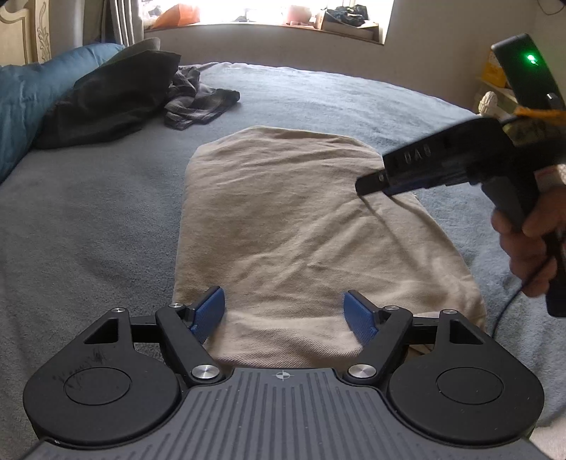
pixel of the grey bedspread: column 88, row 219
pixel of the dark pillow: column 113, row 96
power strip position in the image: Power strip not visible
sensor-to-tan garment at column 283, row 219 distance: 7.6 inches
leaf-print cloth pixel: Not in frame
